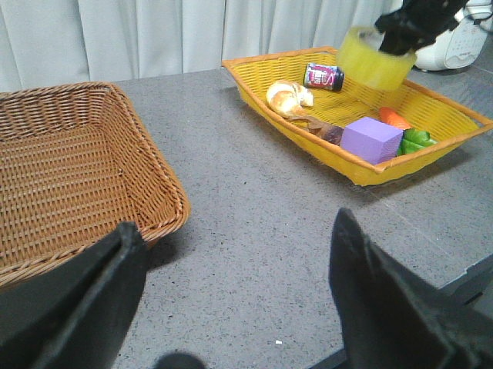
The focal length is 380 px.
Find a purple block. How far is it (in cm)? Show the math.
Location: (370, 138)
Endpoints: (343, 130), (397, 150)
Size in the image = √((397 − 343)² + (150 − 130)²) = 58 px
Actual size ≈ 8.0 cm
Depth = focal length × actual size / size in the image = 380 × 8.0 / 58 = 52.4 cm
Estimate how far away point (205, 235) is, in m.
0.440
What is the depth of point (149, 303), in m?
0.364
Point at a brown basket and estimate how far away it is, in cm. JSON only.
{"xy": [85, 169], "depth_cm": 50.1}
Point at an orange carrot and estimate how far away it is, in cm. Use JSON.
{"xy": [389, 117], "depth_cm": 65.1}
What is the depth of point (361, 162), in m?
0.455
